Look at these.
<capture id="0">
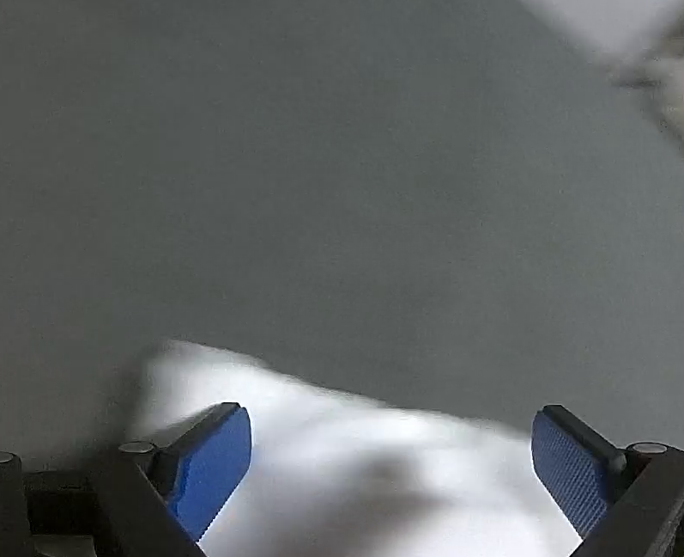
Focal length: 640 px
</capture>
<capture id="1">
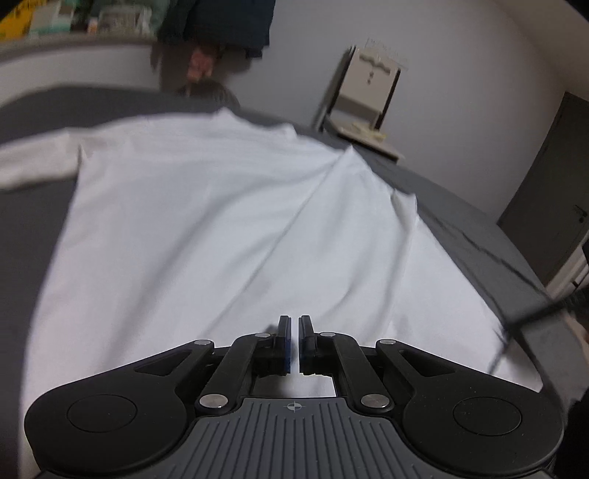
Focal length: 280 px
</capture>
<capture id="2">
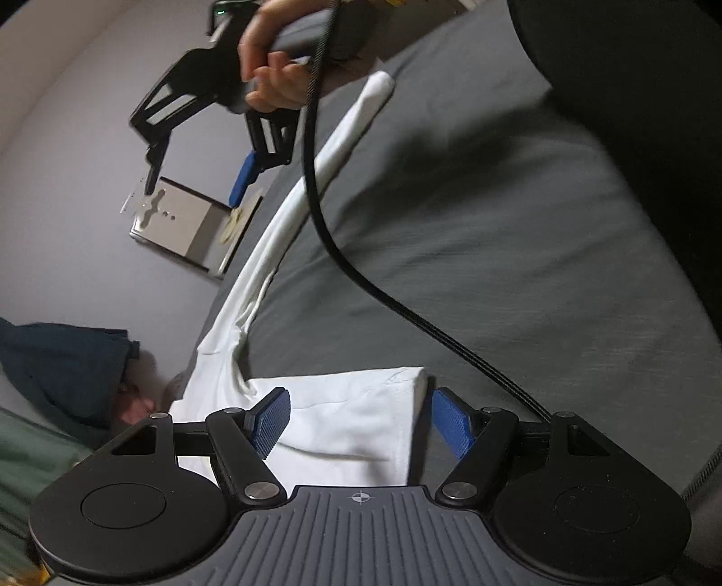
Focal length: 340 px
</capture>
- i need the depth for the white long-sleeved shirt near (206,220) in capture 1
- ~22.6 centimeters
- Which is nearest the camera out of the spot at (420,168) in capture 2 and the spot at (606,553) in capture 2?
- The spot at (606,553) in capture 2
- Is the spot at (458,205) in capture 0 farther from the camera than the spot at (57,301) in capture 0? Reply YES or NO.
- YES
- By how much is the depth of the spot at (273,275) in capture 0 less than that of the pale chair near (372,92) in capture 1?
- 126.8 centimeters
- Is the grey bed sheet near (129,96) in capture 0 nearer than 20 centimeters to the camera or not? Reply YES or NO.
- NO
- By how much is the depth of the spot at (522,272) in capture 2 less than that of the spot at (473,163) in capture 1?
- 178.5 centimeters
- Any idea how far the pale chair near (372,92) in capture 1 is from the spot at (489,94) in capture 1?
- ~109.8 centimeters
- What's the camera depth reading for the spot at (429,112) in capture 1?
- ~165.7 centimeters
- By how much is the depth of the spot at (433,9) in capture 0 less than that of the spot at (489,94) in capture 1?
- 98.3 centimeters
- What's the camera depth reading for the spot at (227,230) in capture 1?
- ~22.6 centimeters
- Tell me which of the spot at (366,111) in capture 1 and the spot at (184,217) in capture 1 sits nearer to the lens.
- The spot at (184,217) in capture 1
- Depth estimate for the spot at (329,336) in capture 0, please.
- ~26.6 centimeters
